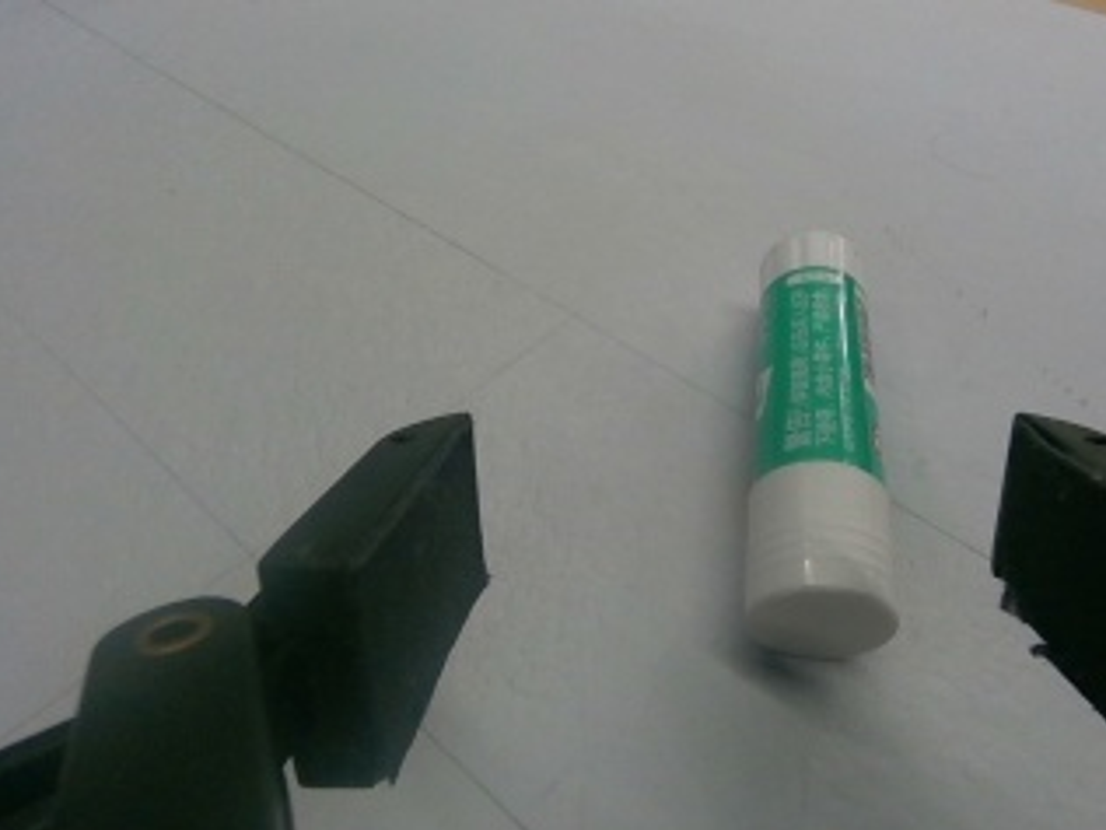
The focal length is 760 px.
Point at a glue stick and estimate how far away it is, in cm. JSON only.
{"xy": [817, 562], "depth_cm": 12.5}
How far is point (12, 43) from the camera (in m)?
0.298
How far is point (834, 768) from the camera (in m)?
0.128
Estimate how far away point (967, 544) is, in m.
0.157
